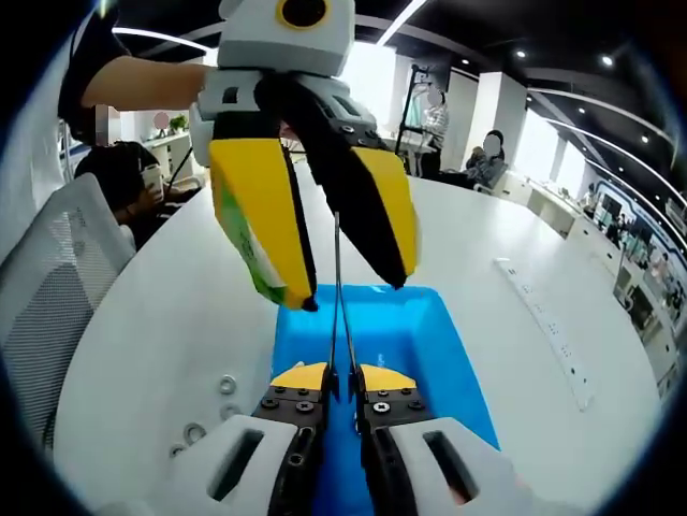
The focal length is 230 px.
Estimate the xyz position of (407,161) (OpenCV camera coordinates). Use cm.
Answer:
(64.0, -103.0, 208.5)

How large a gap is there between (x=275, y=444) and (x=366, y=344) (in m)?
0.145

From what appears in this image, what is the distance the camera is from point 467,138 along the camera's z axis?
3.309 metres

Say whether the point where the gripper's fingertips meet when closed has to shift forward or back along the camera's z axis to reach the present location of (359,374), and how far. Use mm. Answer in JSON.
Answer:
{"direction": "back", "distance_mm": 28}

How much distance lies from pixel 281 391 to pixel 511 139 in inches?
180.69

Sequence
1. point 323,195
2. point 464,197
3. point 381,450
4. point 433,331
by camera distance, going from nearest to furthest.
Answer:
point 381,450 → point 433,331 → point 323,195 → point 464,197

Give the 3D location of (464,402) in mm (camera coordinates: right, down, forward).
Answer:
(76, 89, 110)

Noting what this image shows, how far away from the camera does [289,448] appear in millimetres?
44

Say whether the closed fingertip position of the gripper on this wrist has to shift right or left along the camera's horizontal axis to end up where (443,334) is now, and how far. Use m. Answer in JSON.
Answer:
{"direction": "right", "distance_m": 0.070}

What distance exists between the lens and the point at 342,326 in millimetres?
182

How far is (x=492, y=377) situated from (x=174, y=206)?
93.6 cm

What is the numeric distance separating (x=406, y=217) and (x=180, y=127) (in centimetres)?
393.1

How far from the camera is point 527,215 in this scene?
65.4cm

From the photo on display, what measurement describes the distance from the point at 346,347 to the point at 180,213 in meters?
0.374

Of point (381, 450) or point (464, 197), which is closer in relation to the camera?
point (381, 450)

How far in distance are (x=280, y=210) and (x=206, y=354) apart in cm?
16.3

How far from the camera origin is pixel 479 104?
9.095ft

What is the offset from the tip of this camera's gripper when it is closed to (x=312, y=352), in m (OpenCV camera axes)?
(-0.030, 0.010, 0.047)

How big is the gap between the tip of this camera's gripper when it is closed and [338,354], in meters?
0.050

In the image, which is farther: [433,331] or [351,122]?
[433,331]

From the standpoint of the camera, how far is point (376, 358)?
17.4cm

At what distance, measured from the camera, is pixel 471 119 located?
3.089 metres

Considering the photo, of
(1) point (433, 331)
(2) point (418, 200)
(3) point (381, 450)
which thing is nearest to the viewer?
(3) point (381, 450)

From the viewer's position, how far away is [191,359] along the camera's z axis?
14.3 cm

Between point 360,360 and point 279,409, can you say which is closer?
point 279,409

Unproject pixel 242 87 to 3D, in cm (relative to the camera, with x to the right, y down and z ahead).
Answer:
(-4.4, -7.5, 6.8)

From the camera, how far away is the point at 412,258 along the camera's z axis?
0.226 feet
